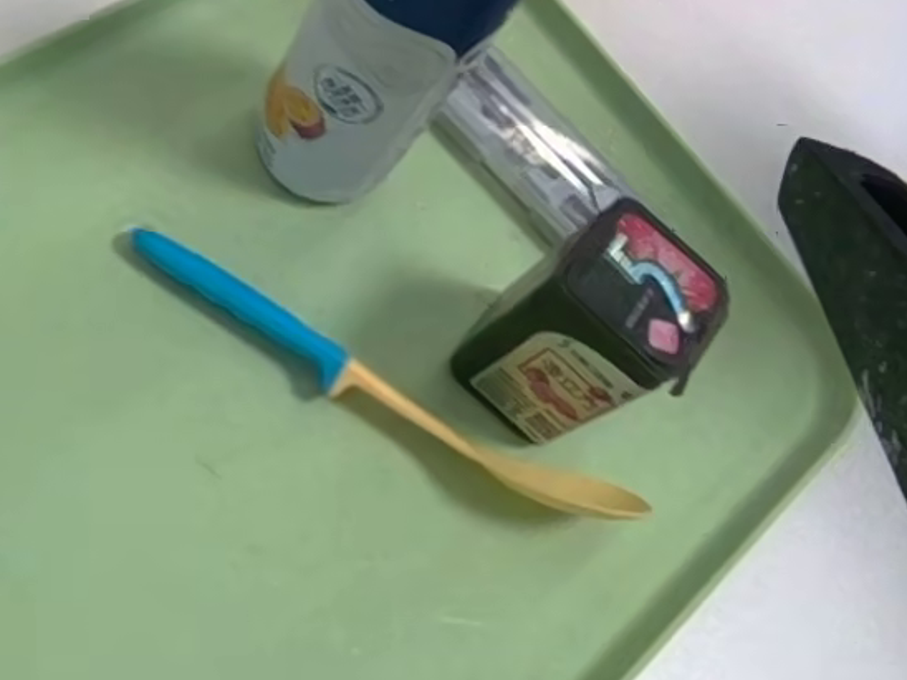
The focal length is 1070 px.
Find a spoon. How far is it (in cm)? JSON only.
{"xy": [570, 492], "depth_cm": 31.9}
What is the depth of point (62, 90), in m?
0.35
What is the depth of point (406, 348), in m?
0.35
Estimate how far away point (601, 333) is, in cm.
28.2
